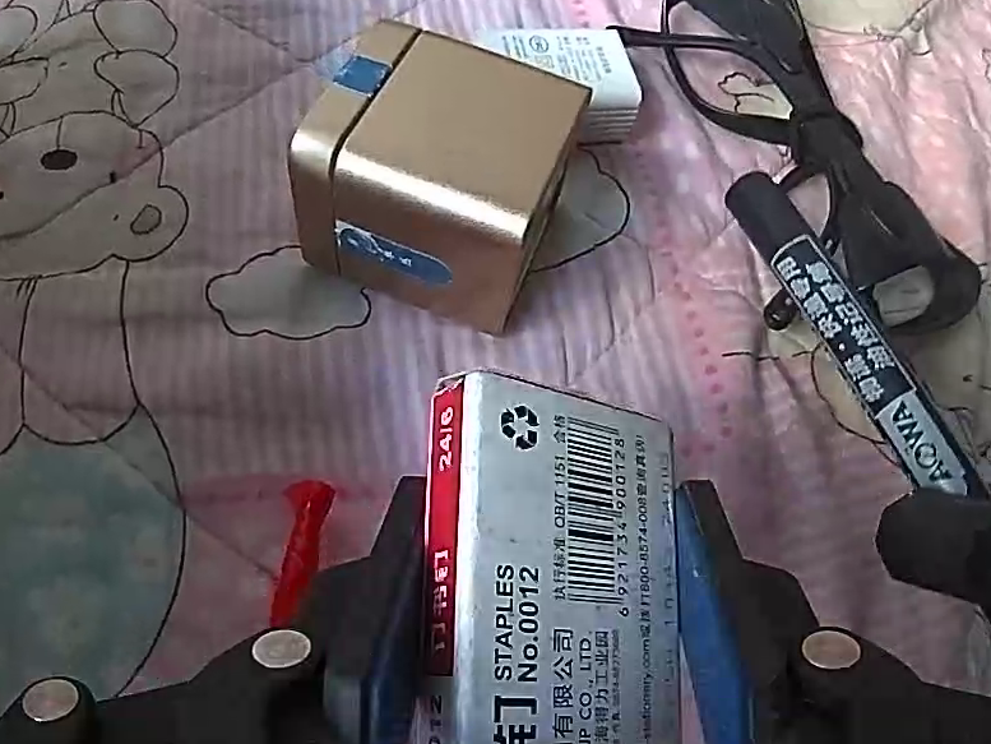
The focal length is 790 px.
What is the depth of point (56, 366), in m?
0.157
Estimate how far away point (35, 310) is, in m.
0.162
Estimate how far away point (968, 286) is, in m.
0.202
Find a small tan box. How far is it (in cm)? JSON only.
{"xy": [430, 161], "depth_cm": 15.2}
